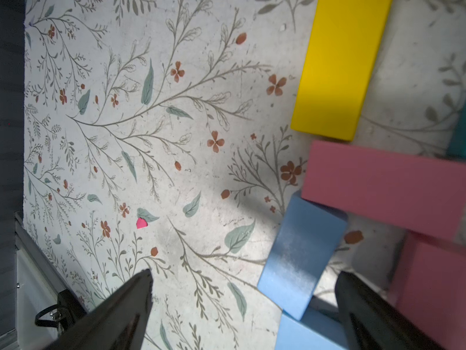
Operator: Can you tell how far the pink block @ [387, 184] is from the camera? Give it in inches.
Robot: 3 inches
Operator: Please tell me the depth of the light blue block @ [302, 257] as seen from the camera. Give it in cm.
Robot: 11 centimeters
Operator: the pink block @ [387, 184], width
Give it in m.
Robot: 0.03 meters
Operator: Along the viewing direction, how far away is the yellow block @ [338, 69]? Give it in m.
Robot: 0.09 meters
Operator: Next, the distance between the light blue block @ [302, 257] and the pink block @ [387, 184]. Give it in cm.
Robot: 5 centimeters
